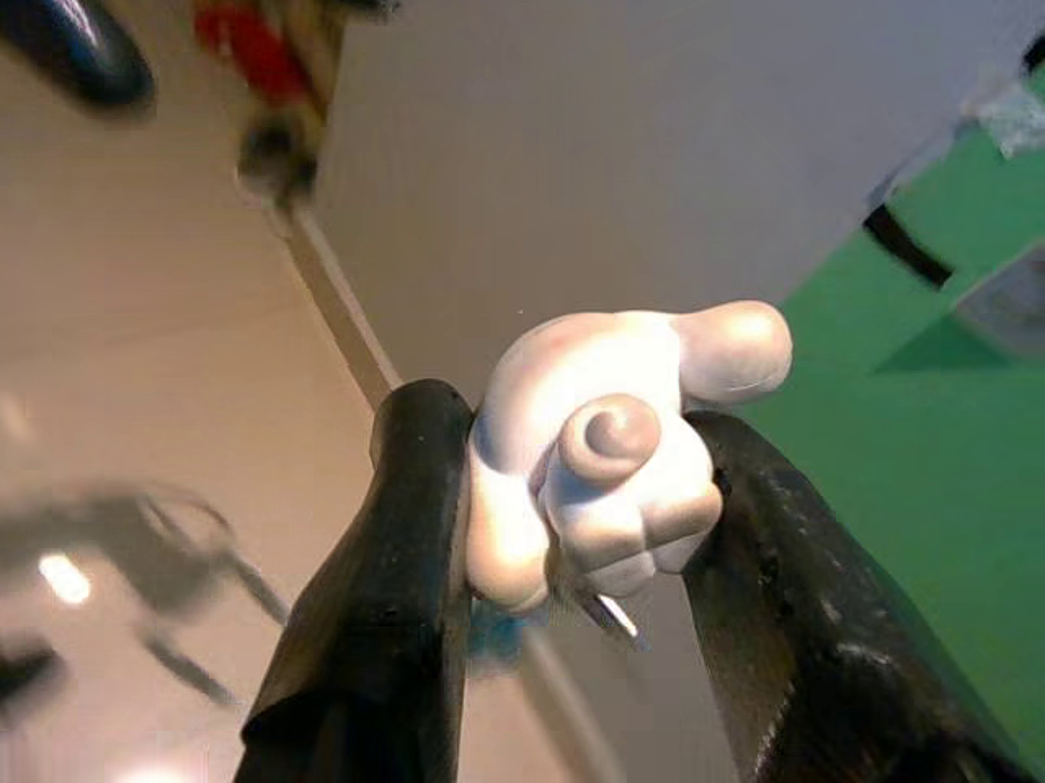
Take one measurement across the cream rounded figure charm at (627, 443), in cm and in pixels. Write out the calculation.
Real size ≈ 3.5 cm
Edge pixels: (618, 314), (638, 586)
Size in pixels = √((638 - 618)² + (586 - 314)²) = 273 px
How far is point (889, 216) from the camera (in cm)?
40.6
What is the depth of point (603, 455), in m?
0.075
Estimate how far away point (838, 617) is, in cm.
6.1
